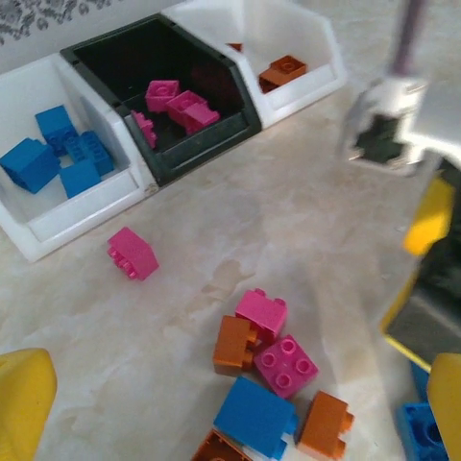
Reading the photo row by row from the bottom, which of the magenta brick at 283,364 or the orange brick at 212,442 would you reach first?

the orange brick

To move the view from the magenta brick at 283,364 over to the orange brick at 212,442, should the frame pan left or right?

left

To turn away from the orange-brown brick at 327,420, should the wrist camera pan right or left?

left

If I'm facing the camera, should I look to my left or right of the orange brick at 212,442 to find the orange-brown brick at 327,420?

left

